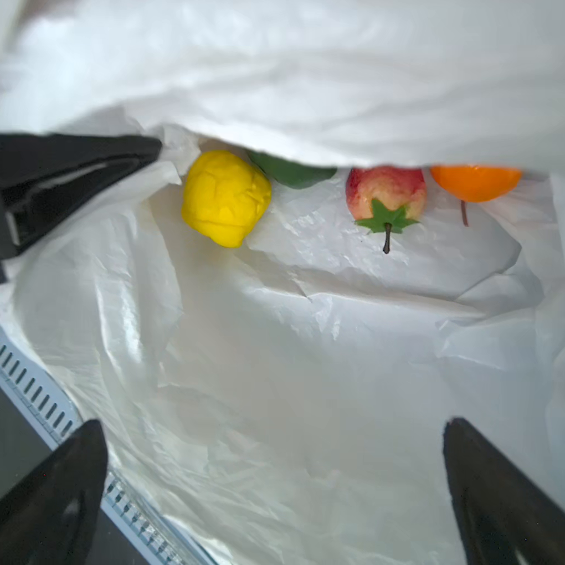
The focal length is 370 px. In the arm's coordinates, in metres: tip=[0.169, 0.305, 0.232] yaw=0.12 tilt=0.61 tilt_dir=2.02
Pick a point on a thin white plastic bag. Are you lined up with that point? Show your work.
Thin white plastic bag: at (330, 363)
Where the gripper would land if lowered straight down: (336, 327)
Gap right in the picture: about -0.004 m
Gap up in the picture: about -0.028 m
Picture right, in the arm's axes = (cos(yaw), sin(yaw)) = (cos(0.12), sin(0.12)) = (0.993, 0.120)
Picture up, in the arm's axes = (-sin(yaw), cos(yaw)) = (-0.120, 0.993)
Move = gap right * picture right + gap up * picture up = -0.004 * (0.993, 0.120) + (-0.028) * (-0.120, 0.993) = (-0.001, -0.028) m
Target = tip + move = (0.169, 0.305) + (-0.001, -0.028) = (0.168, 0.277) m
Length of the move = sqrt((-0.001)^2 + (-0.028)^2) = 0.028 m
Lined up (within 0.02 m)? 0.028 >= 0.02, so no
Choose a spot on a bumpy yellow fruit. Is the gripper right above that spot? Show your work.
Bumpy yellow fruit: at (226, 205)
Where the gripper would land if lowered straight down: (336, 327)
Gap right in the picture: about -0.077 m
Gap up in the picture: about 0.087 m
Picture right, in the arm's axes = (cos(yaw), sin(yaw)) = (cos(0.12), sin(0.12)) = (0.993, 0.120)
Picture up, in the arm's axes = (-sin(yaw), cos(yaw)) = (-0.120, 0.993)
Move = gap right * picture right + gap up * picture up = -0.077 * (0.993, 0.120) + 0.087 * (-0.120, 0.993) = (-0.087, 0.077) m
Target = tip + move = (0.169, 0.305) + (-0.087, 0.077) = (0.082, 0.382) m
Length of the move = sqrt((-0.087)^2 + 0.077^2) = 0.116 m
Lined up (within 0.02 m)? 0.116 >= 0.02, so no
